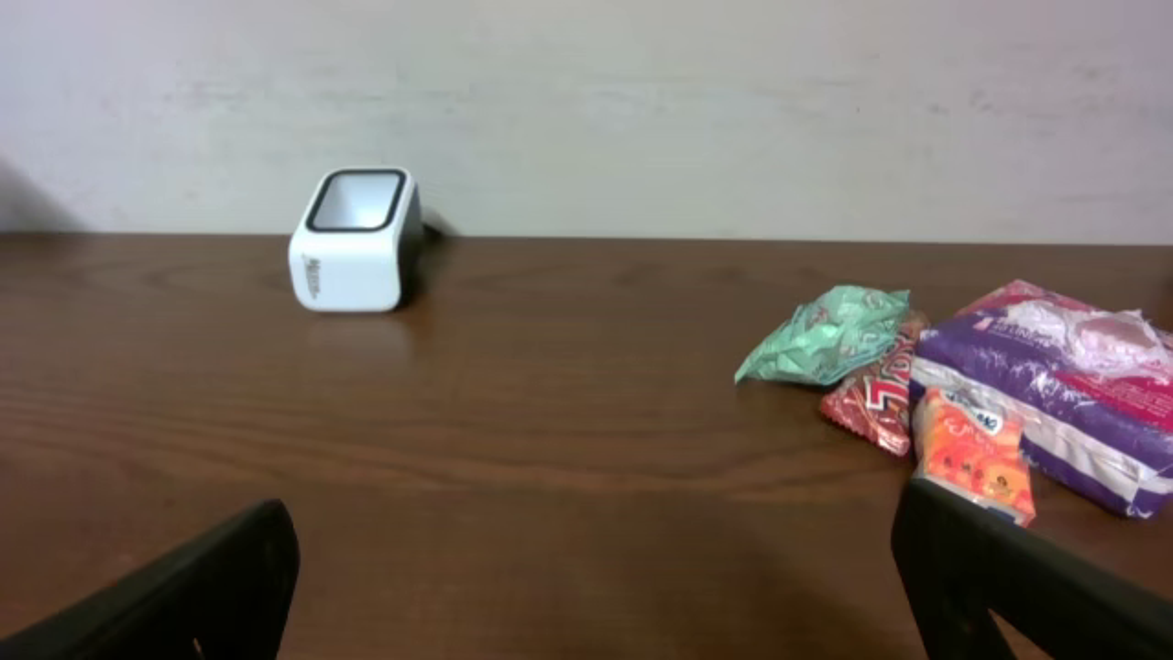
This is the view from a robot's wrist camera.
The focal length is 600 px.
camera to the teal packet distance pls 14.6 inches
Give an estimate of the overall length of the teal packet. 4.5 inches
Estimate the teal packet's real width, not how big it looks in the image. 2.0 inches
